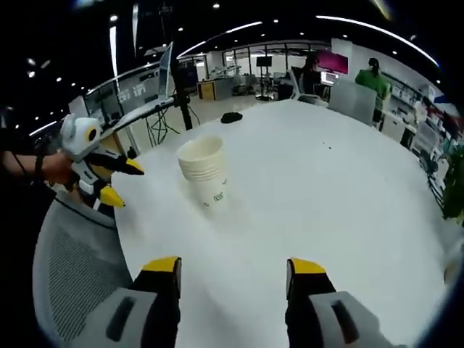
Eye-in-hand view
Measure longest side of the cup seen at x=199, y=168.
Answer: approx. 125 mm
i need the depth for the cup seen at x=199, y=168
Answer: approx. 217 mm
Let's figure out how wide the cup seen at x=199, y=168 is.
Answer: approx. 68 mm
